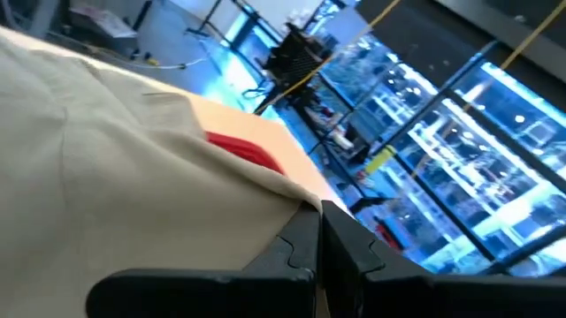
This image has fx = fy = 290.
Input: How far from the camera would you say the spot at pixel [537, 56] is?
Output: 7.8 feet
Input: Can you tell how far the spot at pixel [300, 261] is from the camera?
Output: 0.2 feet
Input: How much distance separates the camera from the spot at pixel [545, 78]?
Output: 7.8 feet
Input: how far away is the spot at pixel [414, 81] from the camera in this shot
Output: 9.6 feet
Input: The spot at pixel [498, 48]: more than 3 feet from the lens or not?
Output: yes
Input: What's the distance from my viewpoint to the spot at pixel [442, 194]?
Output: 9.1 feet
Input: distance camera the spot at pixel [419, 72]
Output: 9.6 feet
